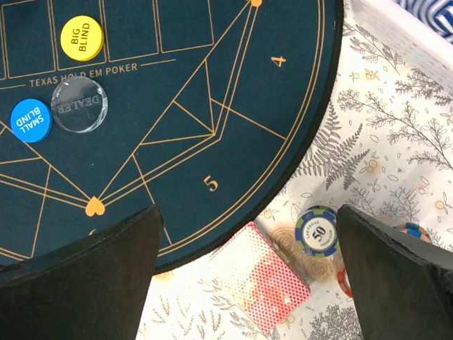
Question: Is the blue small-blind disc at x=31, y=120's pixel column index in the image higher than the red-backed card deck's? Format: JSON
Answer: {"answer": "no"}

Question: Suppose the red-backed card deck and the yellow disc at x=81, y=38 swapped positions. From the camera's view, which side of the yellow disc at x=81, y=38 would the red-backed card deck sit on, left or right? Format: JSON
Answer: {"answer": "left"}

